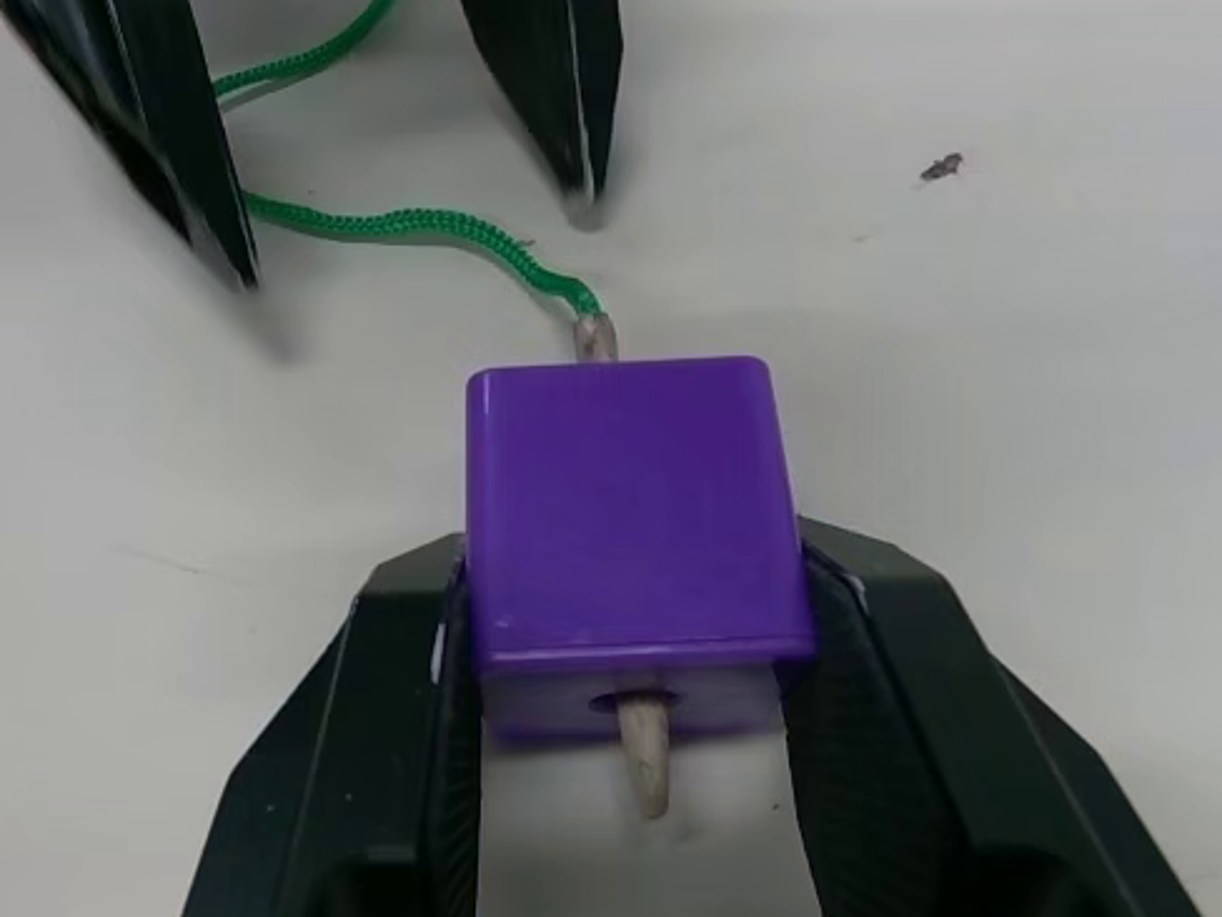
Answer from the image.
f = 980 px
Question: gripper aperture needed for the purple block?
Answer: around 2.9 cm

